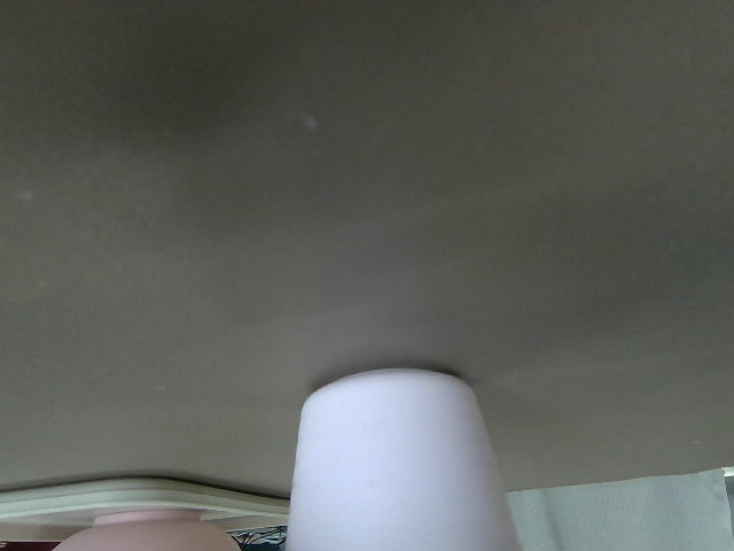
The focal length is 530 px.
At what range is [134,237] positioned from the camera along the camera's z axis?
87 mm

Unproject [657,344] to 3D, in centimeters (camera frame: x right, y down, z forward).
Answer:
(8.7, 2.0, 16.0)

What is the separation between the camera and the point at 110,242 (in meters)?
0.087

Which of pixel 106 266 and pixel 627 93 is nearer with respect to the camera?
pixel 627 93

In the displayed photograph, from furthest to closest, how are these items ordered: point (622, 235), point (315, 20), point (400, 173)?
point (622, 235), point (400, 173), point (315, 20)

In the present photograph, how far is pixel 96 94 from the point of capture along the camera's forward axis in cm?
6.0

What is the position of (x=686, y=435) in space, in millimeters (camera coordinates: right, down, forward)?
(192, 94, 319)

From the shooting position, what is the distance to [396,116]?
2.65 inches

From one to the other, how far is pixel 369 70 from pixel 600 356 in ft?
0.445

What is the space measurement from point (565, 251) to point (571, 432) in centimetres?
20.3

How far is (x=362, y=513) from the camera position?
5.19 inches

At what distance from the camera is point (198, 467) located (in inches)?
11.04

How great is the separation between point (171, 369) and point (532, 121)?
0.114 meters

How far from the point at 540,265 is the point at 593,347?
0.063 meters

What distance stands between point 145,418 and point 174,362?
0.200 ft

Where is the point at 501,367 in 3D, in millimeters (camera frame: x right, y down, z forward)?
(42, 28, 167)

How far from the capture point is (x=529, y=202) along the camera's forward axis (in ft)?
0.286

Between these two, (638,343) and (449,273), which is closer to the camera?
(449,273)

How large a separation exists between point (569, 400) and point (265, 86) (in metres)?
0.190

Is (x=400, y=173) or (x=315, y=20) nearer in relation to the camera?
(x=315, y=20)

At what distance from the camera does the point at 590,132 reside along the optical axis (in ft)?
0.240

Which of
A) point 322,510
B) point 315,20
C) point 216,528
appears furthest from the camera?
point 216,528

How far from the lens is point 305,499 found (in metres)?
0.144
